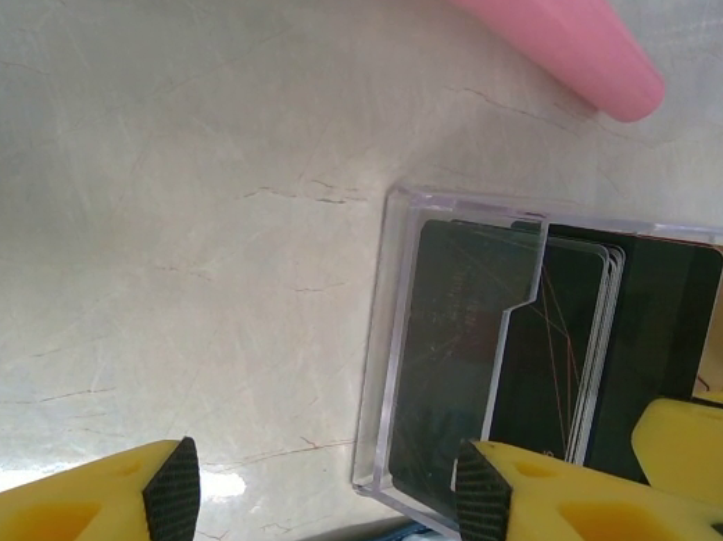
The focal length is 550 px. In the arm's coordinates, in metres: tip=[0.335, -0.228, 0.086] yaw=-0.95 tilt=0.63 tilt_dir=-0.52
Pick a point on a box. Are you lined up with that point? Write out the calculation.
Box: at (530, 323)
Where the gripper would land if lowered straight down: (189, 352)
Gap right in the picture ≈ 0.085 m
Gap up in the picture ≈ 0.005 m
Picture right, in the arm's axes = (cos(yaw), sin(yaw)) = (cos(-0.95), sin(-0.95)) = (0.582, -0.813)
Picture up, in the arm's axes = (-sin(yaw), cos(yaw)) = (0.813, 0.582)
Move = gap right × picture right + gap up × picture up = 0.085 × (0.582, -0.813) + 0.005 × (0.813, 0.582) = (0.054, -0.066) m
New position = tip + move = (0.335, -0.228) + (0.054, -0.066) = (0.389, -0.294) m
Length of the move = √(0.054² + (-0.066)²) = 0.085 m
Lined up (within 0.02 m)? 0.085 ≥ 0.02, so no
